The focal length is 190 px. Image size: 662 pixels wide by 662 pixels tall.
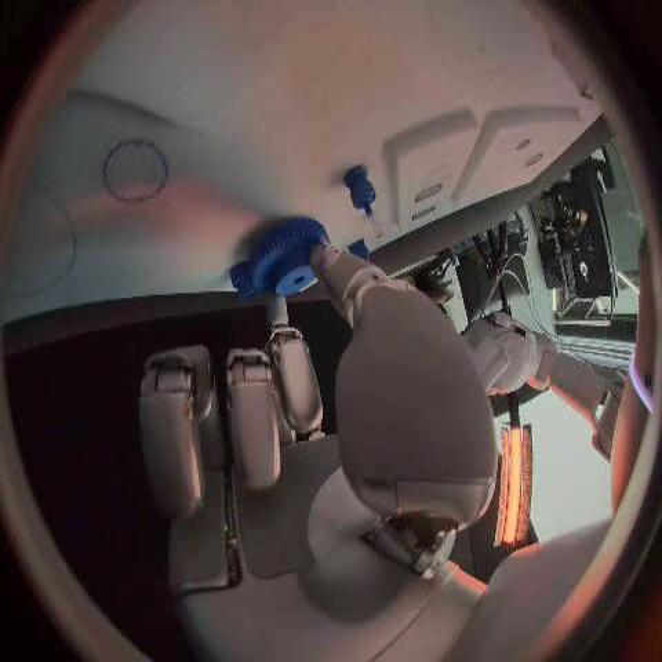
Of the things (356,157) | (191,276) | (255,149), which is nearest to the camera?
(255,149)

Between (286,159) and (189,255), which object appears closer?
(286,159)

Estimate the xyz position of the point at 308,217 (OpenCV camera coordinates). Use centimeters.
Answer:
(-1.2, -6.1, 11.6)

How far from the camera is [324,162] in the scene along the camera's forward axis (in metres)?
0.07

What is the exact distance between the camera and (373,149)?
0.07 m

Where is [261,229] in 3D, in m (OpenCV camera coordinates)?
(-0.040, -0.050, 0.106)

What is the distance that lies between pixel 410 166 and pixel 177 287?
168 mm

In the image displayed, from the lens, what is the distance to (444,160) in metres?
0.08

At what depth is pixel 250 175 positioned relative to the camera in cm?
6.5

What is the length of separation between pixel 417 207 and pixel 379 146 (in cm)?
8.5

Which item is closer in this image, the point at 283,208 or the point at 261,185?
the point at 261,185

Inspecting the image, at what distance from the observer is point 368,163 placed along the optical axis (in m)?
0.08

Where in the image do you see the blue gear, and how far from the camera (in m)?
(286, 255), 0.120 m

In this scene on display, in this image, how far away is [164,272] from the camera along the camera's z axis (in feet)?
0.29

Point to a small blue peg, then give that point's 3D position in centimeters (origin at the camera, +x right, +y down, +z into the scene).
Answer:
[359, 184], at (1.8, -6.3, 8.7)

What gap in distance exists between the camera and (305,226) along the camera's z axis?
0.371 feet

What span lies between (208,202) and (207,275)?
68 mm

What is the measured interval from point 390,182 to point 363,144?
0.139 ft

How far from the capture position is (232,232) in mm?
94
